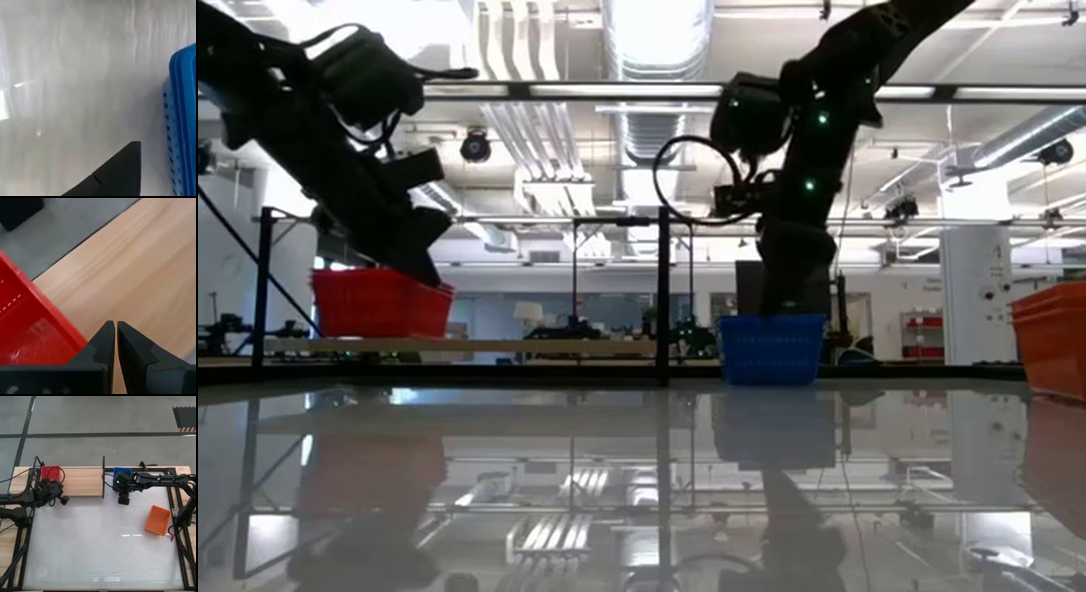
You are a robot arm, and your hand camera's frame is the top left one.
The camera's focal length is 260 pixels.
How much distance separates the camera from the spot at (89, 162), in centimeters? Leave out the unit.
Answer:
17.1
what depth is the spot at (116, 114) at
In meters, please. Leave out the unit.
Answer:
0.173
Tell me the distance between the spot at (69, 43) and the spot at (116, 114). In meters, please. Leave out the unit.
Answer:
0.053
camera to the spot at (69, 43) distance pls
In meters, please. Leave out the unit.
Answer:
0.172
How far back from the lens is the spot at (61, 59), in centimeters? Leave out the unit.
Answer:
17.1
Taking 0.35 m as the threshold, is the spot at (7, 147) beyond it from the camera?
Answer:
no
